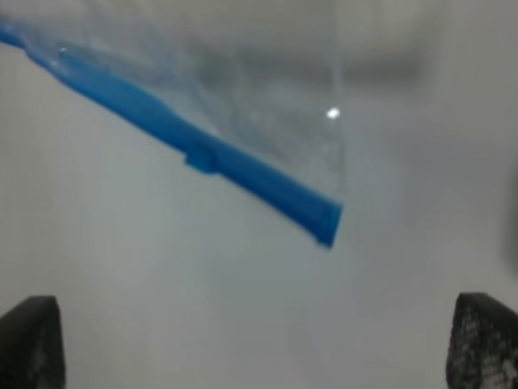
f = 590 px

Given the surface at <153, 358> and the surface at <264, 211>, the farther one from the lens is the surface at <153, 358>.
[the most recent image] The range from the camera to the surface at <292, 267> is 202mm.
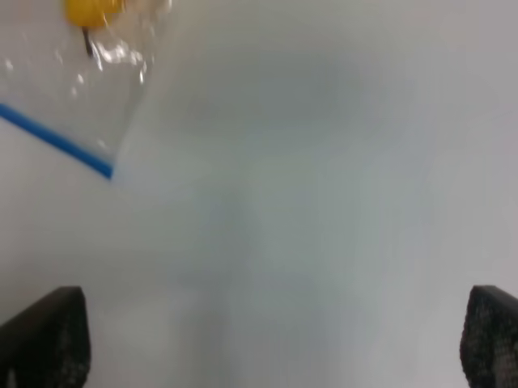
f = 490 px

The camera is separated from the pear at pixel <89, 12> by 376mm.
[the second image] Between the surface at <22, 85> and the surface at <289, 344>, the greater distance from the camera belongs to the surface at <22, 85>.
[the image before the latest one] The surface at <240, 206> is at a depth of 216mm.
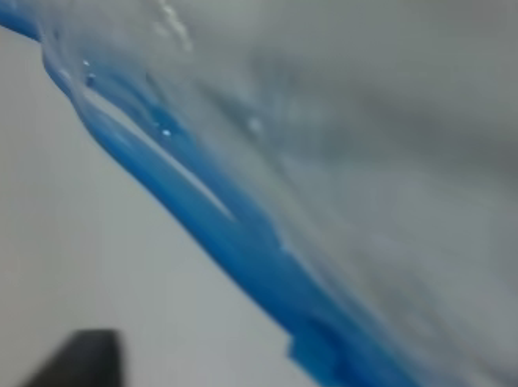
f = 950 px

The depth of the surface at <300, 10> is 184mm.
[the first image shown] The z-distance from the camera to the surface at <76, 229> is 319mm.
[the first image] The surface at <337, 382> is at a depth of 197mm.
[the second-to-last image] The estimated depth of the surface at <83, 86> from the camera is 374mm.
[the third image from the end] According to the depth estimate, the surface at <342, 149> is 177mm from the camera.
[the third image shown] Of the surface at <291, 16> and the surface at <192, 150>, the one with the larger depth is the surface at <192, 150>.
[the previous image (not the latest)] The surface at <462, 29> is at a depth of 380mm.
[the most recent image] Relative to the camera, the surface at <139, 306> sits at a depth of 285mm.
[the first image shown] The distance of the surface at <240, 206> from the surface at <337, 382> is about 68mm.
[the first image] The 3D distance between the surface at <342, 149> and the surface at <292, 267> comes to 48mm.
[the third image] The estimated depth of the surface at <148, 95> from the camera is 245mm.
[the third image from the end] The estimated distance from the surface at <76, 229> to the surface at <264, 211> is 151mm.
